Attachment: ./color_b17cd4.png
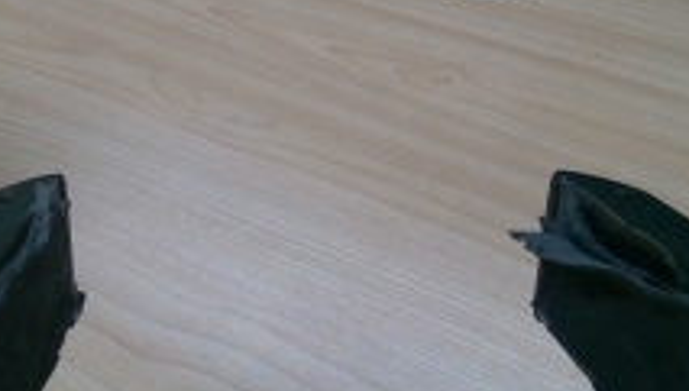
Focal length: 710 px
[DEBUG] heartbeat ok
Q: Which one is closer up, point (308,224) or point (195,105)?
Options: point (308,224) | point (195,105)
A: point (308,224)
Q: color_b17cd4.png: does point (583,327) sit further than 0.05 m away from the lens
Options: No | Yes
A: Yes
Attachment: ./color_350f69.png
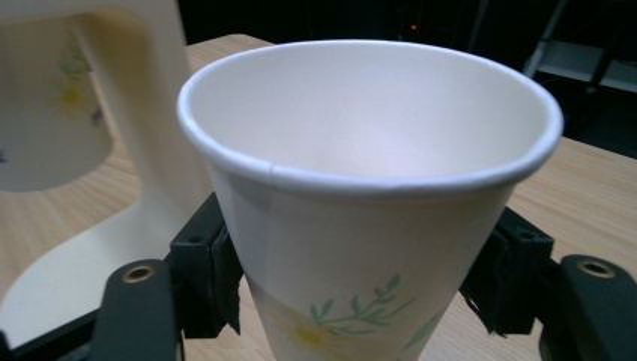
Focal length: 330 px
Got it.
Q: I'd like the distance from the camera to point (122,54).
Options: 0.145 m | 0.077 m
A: 0.145 m
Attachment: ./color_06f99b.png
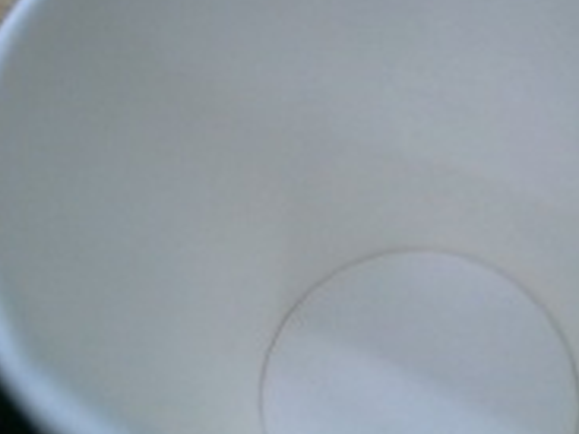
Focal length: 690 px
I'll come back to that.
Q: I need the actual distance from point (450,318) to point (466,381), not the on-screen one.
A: 0.010 m
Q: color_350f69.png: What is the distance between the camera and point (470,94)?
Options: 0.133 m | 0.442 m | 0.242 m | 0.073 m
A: 0.073 m
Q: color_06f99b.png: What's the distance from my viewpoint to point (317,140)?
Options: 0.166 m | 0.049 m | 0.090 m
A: 0.090 m
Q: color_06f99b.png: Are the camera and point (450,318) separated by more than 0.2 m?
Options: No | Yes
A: No
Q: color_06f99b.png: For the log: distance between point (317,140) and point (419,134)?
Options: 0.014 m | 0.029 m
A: 0.014 m
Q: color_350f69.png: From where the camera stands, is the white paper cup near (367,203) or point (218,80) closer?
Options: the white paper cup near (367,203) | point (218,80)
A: the white paper cup near (367,203)
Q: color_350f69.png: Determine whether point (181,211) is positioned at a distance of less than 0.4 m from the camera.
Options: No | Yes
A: Yes
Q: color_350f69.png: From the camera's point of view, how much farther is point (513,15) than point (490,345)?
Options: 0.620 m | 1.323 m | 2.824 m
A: 1.323 m
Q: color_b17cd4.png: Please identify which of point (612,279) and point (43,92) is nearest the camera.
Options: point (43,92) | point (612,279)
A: point (612,279)
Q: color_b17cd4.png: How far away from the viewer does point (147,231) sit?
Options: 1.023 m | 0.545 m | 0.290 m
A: 0.290 m
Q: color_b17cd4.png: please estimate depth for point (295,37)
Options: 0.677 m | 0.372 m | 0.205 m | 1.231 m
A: 0.372 m
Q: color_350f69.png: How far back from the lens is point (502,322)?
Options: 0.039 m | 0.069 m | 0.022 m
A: 0.069 m
